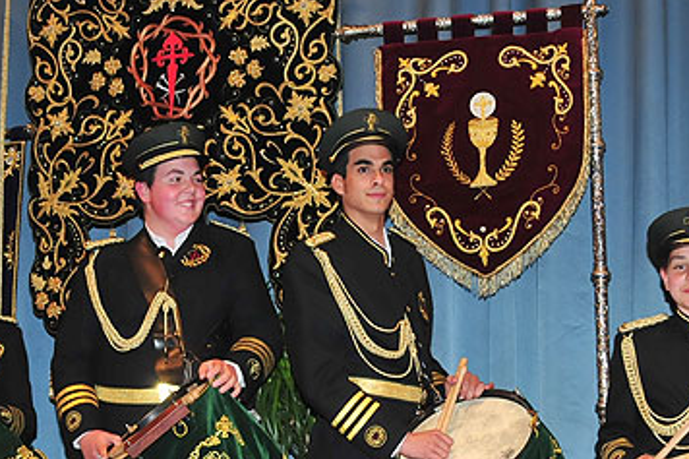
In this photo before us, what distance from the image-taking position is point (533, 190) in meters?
4.57

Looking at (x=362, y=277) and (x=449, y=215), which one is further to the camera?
(x=449, y=215)

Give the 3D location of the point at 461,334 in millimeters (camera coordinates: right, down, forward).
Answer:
(461, 414, 4939)

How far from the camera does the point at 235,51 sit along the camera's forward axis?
4.94 meters

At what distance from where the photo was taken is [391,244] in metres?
3.71

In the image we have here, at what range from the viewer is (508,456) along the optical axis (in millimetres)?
3107

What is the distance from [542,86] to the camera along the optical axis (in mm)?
4625

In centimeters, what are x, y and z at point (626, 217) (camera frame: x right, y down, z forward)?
(106, -4, 481)

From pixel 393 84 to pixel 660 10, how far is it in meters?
1.04

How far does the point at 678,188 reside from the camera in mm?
4810

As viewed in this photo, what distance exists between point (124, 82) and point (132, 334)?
5.95 feet

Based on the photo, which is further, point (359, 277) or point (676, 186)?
point (676, 186)

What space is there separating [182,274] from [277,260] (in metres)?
1.21

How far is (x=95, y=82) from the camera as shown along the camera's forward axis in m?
5.08

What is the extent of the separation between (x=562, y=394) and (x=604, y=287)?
61 centimetres

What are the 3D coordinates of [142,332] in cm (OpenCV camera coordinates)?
(-57, 29, 349)

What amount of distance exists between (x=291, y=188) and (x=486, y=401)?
1.73 metres

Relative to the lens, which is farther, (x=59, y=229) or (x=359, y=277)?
(x=59, y=229)

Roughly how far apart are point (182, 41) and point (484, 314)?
5.33ft

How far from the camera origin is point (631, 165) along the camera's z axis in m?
4.84

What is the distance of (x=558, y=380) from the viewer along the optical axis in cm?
479
